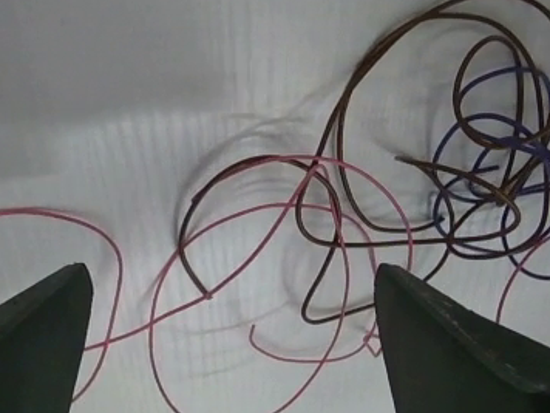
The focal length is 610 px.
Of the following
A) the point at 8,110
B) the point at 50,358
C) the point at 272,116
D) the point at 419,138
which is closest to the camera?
the point at 50,358

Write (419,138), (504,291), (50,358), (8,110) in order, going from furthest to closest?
(504,291)
(419,138)
(8,110)
(50,358)

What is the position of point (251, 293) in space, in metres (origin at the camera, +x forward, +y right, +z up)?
(0.225, -0.009, -0.032)

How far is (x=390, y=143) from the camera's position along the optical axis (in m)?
0.213

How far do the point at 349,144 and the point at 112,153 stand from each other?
80 millimetres

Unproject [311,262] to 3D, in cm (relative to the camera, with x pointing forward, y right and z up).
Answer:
(22.8, 1.3, -2.1)

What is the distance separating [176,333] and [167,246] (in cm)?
4.0

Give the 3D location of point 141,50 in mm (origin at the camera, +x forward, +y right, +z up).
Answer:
(162, -36, 42)

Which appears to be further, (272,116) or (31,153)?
(272,116)

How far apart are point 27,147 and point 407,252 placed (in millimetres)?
150

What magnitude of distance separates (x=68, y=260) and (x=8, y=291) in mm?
21

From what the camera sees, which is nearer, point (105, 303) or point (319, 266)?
point (105, 303)

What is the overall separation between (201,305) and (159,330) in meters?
0.018

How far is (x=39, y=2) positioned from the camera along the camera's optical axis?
0.480 feet

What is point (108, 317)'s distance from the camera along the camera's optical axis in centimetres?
20.5

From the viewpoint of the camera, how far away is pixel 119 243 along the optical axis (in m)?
0.191

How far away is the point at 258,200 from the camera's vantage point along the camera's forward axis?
20.4 cm

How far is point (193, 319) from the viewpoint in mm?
221

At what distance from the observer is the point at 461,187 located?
0.238 metres

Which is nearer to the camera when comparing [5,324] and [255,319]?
[5,324]

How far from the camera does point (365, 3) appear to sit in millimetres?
182

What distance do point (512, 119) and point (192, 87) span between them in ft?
0.405

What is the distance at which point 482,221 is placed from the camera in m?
0.254
